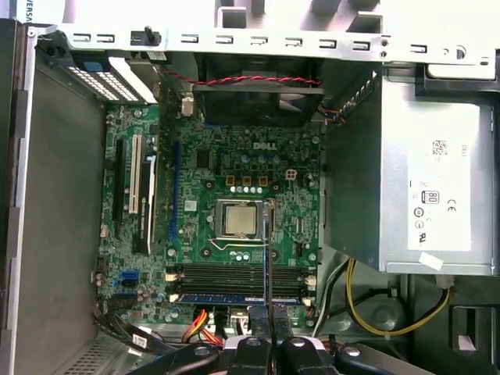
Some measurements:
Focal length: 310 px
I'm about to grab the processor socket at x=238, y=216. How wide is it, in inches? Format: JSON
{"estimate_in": 2.0}

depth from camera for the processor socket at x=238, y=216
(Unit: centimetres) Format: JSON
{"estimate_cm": 34.2}

